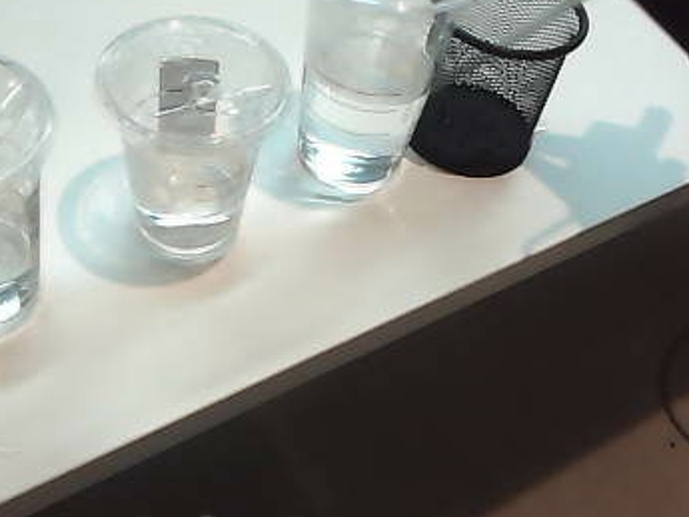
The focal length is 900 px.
Q1. For this image, determine the depth of the surface at x=528, y=356. Measure in cm. Format: JSON
A1. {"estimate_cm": 140.0}

Q2. Depth reading at the surface at x=626, y=494? Measure in cm. Format: JSON
A2. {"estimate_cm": 128.0}

Q3. Estimate depth: the surface at x=434, y=206. Measure in cm. Format: JSON
A3. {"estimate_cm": 55.8}

Q4. At what distance from the camera does the surface at x=424, y=130 appear? Measure in cm. Format: JSON
A4. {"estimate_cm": 57.9}

